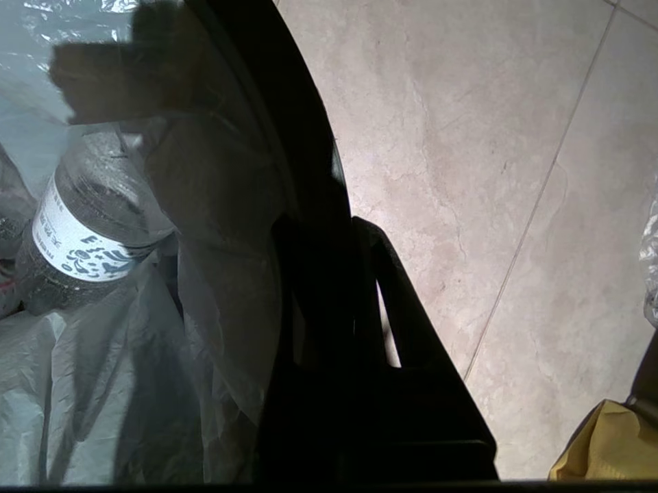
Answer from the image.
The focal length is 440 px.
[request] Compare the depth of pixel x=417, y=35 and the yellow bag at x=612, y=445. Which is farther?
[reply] yellow bag at x=612, y=445
